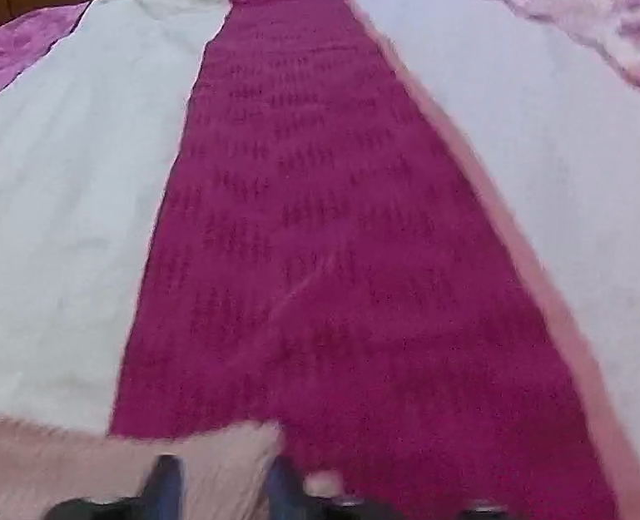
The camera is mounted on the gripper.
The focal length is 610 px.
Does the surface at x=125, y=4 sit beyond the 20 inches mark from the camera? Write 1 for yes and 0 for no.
1
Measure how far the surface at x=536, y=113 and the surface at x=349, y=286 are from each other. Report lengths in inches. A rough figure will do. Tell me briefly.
Roughly 9 inches in a straight line.
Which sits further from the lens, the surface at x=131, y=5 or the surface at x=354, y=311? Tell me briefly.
the surface at x=131, y=5
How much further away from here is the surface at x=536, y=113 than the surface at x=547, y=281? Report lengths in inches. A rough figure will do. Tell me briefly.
Depth difference is 6 inches.
